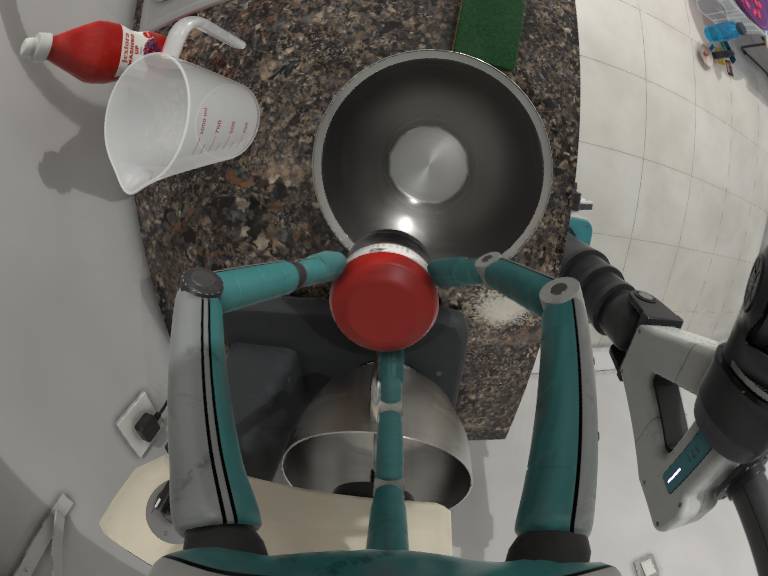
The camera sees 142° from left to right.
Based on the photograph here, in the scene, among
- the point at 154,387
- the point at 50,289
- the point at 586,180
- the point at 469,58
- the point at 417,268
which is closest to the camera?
the point at 417,268

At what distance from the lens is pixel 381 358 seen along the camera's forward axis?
18.4 cm

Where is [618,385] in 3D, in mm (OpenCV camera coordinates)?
(1145, 476, 1154)

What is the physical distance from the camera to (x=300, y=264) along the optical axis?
5.19 inches

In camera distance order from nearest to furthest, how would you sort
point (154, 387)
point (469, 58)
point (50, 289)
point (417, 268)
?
point (417, 268)
point (469, 58)
point (50, 289)
point (154, 387)

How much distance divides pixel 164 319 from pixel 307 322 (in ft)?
0.993

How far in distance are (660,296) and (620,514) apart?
1.255 metres

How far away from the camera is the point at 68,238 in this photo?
0.799ft

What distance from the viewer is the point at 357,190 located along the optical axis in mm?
299

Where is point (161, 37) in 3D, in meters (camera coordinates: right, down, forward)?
(-0.289, -0.326, 0.231)

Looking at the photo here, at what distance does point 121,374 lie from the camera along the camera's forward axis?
0.342m

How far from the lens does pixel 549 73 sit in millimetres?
255

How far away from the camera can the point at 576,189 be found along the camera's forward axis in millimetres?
1041

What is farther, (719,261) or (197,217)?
(719,261)

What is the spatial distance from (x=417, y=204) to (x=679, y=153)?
1.672 metres

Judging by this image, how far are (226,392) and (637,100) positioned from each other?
1.693 metres

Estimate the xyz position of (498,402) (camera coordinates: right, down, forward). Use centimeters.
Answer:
(18.6, 18.6, 45.6)

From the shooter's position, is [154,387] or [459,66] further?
[154,387]

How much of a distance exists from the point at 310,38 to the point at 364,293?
311 mm

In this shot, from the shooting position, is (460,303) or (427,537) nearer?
(427,537)

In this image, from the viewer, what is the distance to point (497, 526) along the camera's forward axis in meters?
0.671

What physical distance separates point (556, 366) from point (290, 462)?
1.080 feet

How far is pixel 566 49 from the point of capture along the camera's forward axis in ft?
0.778
